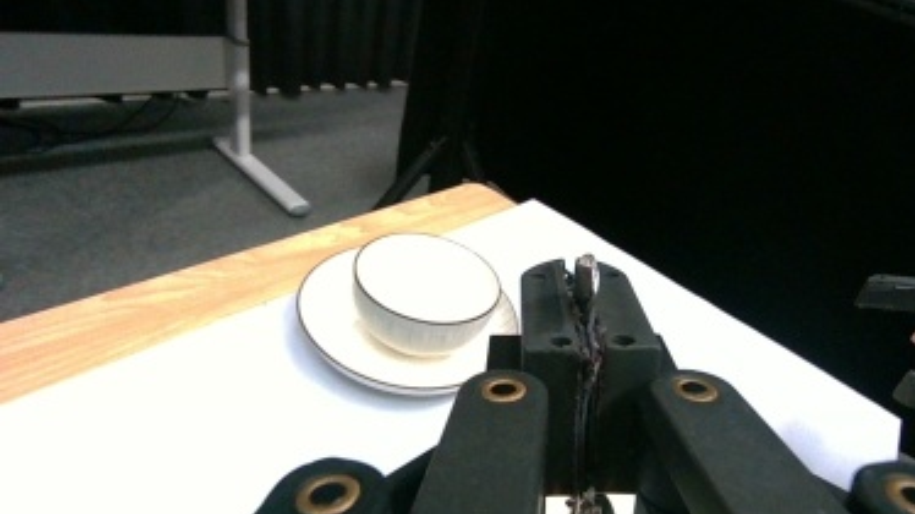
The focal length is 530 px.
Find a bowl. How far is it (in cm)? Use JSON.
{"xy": [426, 285], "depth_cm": 45.9}
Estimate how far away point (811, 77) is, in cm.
105.0
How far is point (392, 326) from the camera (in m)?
0.379
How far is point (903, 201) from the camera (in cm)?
100.7
